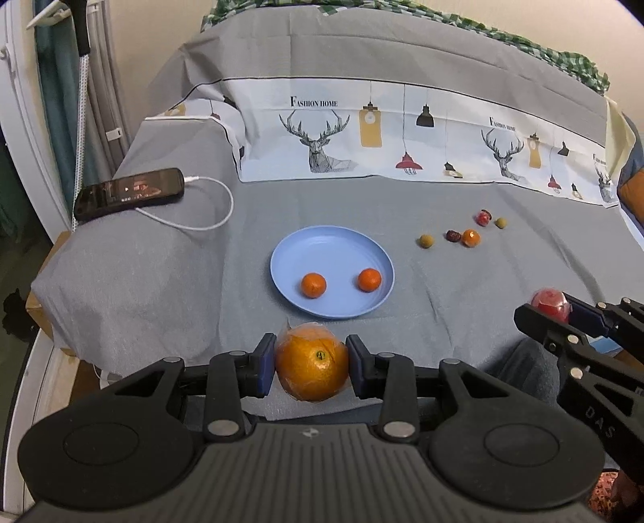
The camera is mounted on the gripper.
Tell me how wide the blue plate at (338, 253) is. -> around 7.9in
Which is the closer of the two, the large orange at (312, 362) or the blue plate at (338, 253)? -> the large orange
